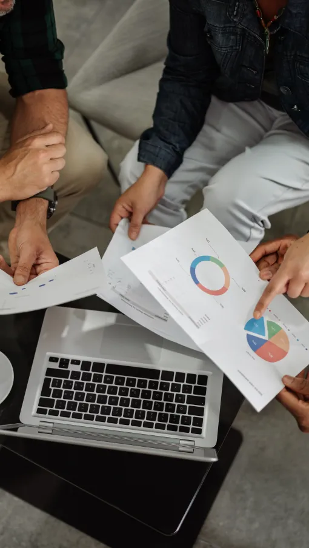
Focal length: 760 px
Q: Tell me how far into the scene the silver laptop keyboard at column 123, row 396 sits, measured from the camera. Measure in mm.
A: 1155 mm
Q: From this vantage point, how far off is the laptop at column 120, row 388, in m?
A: 1.16 m
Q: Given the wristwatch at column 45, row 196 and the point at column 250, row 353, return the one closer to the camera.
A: the point at column 250, row 353
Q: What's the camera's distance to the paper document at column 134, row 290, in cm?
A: 116 cm
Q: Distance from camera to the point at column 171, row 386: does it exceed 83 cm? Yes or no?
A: yes
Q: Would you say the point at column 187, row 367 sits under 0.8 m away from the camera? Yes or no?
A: no
